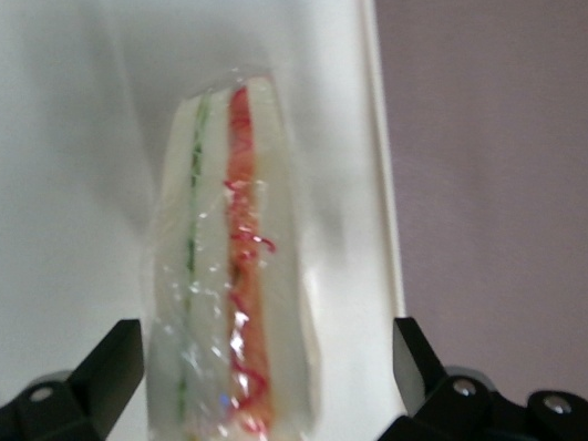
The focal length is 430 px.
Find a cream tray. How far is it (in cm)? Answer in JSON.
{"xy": [50, 75], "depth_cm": 20.1}
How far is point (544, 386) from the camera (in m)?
0.23
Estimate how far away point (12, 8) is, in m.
0.20
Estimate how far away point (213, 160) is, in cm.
15.7
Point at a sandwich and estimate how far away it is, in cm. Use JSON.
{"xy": [229, 275], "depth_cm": 13.9}
